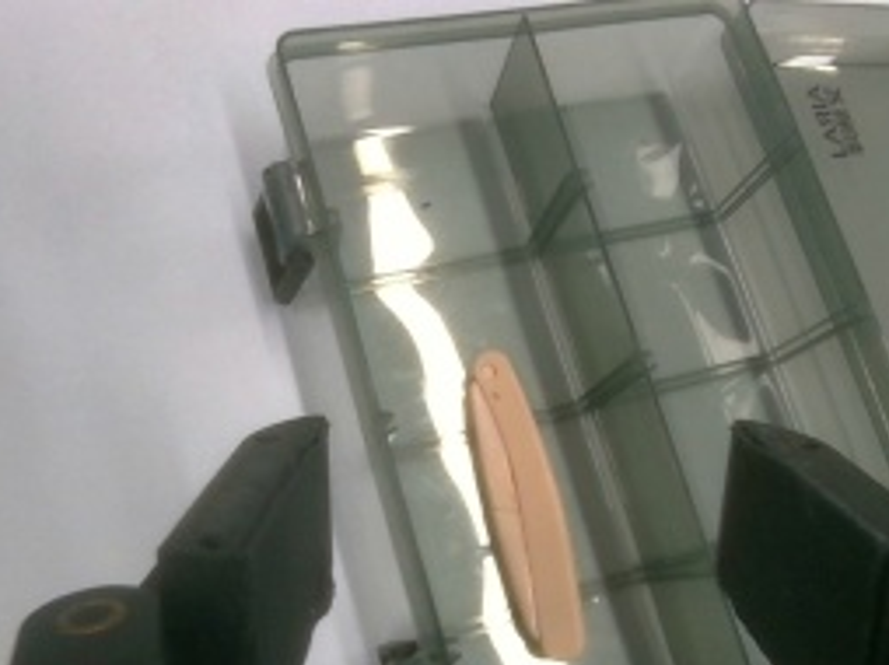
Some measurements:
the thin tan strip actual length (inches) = 3.2
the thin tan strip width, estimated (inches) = 0.8
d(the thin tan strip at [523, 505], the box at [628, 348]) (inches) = 1.9
